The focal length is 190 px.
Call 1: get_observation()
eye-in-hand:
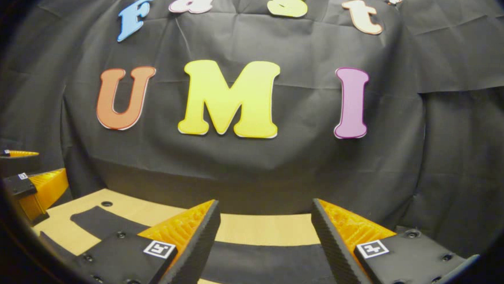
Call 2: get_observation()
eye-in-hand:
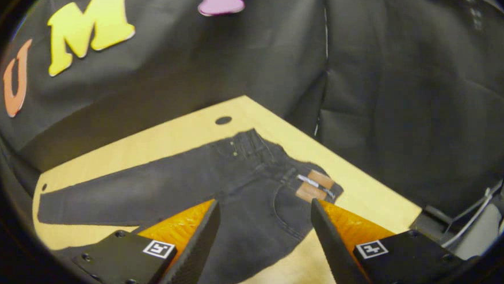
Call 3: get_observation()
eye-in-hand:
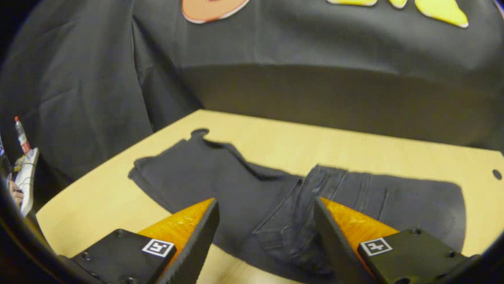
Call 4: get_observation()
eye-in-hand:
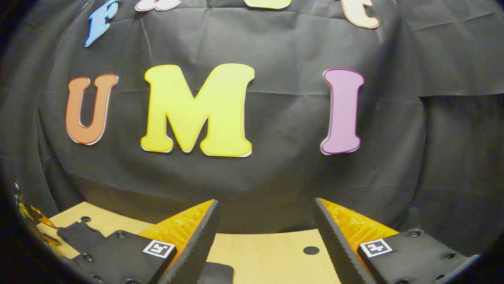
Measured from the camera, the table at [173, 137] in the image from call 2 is 53.0 centimeters away.
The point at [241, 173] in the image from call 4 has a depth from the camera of 60.2 centimeters.
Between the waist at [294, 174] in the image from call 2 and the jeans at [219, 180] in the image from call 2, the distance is 14.6 centimeters.
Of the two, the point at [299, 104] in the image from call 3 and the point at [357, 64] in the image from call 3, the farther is the point at [299, 104] in the image from call 3.
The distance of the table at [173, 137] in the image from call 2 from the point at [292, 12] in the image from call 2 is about 69.9 centimeters.
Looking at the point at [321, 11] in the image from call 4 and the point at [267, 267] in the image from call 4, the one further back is the point at [321, 11] in the image from call 4.
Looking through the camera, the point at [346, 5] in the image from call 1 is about 61.3 centimeters away.
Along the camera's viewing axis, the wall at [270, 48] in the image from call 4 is 57.2 centimeters out.
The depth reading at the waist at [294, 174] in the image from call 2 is 33.8 centimeters.
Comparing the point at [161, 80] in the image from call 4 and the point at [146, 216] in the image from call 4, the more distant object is the point at [146, 216] in the image from call 4.
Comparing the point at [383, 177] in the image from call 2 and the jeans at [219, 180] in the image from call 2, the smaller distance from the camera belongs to the jeans at [219, 180] in the image from call 2.
